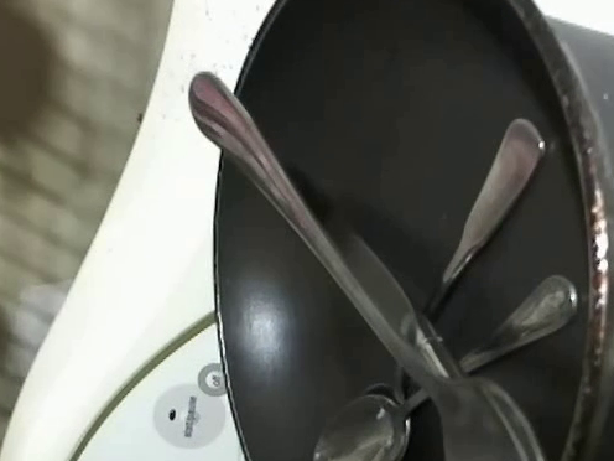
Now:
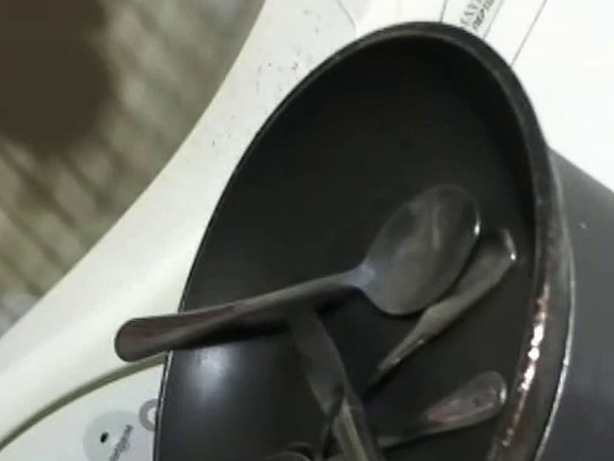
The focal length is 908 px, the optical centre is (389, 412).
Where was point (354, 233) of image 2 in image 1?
[367, 153]
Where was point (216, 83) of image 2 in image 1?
[154, 11]
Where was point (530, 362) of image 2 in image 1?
[600, 260]
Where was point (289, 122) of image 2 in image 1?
[265, 60]
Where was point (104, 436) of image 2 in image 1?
[172, 414]
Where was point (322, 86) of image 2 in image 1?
[289, 14]
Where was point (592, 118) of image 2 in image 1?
out of view
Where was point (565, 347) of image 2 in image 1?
out of view
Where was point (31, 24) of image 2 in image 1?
out of view
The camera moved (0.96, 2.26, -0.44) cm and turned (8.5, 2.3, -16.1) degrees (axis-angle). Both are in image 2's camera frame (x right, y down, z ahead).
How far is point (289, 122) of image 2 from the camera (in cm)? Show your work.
Same point in image 1: (265, 60)
Lens distortion: small
Without the rotation = (265, 60) rotated by (-8.5, -2.3, 16.1) degrees = (315, 181)
Shift in y = 181 - 122 = 59 px
Pixels from centre = 181 - 412 = -231 px
Depth = (focal length × move down - pixels from centre × move ahead) / shift = (908 × 2.26 - (-231) × (-0.44)) / 59 = (2052.08 - 101.64) / 59 = 1950.44 / 59 = 33.1 cm
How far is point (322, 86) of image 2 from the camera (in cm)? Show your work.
Same point in image 1: (289, 14)
Lens distortion: small
Without the rotation = (289, 14) rotated by (-8.5, -2.3, 16.1) degrees = (349, 147)
Shift in y = 147 - 86 = 61 px
Pixels from centre = 147 - 412 = -265 px
Depth = (focal length × move down - pixels from centre × move ahead) / shift = (908 × 2.26 - (-265) × (-0.44)) / 61 = (2052.08 - 116.6) / 61 = 1935.48 / 61 = 31.7 cm
